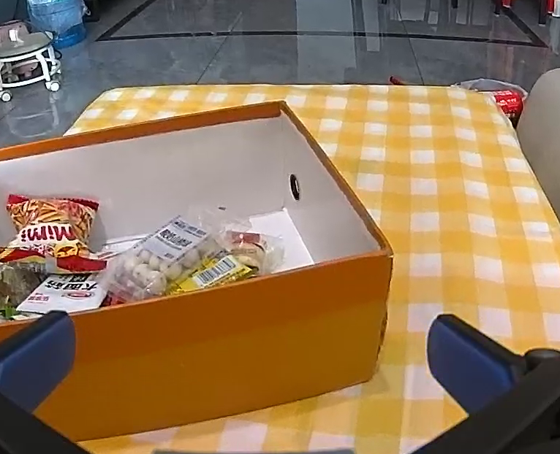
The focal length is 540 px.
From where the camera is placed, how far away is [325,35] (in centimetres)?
226.5

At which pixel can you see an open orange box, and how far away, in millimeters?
[189, 346], 290 millimeters

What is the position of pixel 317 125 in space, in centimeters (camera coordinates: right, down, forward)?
(4.6, -12.4, 66.2)

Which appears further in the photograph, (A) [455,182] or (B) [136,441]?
(A) [455,182]

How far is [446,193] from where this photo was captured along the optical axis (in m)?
0.534

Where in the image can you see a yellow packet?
(215, 276)

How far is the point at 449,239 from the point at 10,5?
99.00 inches

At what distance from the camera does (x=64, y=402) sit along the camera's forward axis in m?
0.291

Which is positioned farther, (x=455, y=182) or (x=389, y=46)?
(x=389, y=46)

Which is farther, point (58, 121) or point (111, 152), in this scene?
point (58, 121)

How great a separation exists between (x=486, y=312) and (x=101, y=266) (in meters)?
0.296

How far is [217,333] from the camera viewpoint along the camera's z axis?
0.949ft

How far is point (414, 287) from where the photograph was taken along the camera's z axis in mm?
430

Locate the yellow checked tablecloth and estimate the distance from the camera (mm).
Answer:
[452,193], 534 mm

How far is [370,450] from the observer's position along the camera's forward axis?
314 mm

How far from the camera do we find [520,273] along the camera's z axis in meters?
0.435

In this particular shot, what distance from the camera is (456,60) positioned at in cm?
200.7

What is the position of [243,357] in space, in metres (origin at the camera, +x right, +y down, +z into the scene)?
(-0.021, 0.075, 0.307)

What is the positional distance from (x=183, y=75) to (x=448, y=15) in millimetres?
1415

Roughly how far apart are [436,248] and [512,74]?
5.630ft
